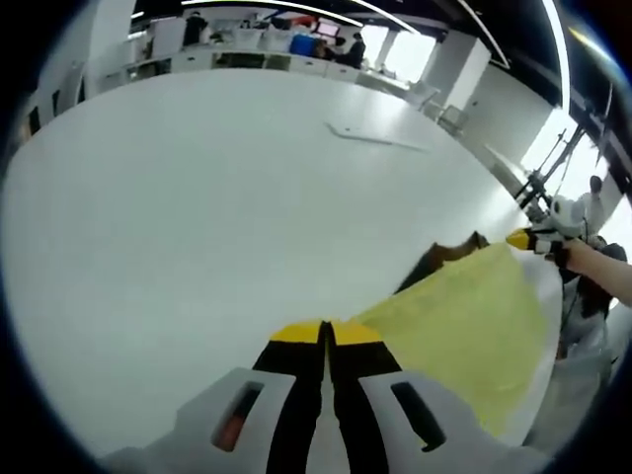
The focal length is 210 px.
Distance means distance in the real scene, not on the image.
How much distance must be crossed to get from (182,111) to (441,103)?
4.412m

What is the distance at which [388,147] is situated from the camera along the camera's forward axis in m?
0.354

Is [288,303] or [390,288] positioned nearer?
[288,303]

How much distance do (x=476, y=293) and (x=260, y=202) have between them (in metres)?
0.238

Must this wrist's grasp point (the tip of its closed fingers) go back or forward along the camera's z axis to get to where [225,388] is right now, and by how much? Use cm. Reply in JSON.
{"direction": "back", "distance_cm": 7.6}

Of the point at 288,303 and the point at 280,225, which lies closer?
the point at 288,303

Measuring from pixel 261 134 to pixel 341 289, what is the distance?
0.747ft

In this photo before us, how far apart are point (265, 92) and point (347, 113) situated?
0.197 metres

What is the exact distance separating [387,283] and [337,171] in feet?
0.480

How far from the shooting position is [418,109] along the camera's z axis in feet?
6.328

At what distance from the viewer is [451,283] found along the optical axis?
173 millimetres

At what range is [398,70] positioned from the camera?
446.5cm

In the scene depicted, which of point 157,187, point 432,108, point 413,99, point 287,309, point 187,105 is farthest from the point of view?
point 432,108

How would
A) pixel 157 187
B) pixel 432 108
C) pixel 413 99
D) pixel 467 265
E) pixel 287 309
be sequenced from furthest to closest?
pixel 432 108 → pixel 413 99 → pixel 467 265 → pixel 157 187 → pixel 287 309

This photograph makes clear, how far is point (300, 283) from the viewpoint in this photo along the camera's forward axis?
143 mm

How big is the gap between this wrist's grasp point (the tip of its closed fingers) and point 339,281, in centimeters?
3.4

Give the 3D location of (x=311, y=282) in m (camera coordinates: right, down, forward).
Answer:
(-0.009, 0.036, 0.146)

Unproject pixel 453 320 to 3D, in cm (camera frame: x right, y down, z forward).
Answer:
(11.2, 7.7, 14.5)

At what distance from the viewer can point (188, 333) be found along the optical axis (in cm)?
9.7

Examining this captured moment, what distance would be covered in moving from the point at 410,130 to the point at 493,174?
74.50 inches

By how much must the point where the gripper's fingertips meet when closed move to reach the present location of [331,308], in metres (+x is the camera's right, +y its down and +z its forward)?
(0.007, 0.002, 0.013)

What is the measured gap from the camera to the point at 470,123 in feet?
11.552

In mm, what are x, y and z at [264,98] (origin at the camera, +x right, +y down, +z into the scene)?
(-127, -280, 362)

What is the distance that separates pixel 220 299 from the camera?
0.118 m

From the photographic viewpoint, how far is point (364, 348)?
8.0cm

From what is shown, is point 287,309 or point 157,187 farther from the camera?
point 157,187

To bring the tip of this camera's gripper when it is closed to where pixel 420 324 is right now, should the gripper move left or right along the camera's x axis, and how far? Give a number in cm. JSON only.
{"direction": "right", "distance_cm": 7.5}
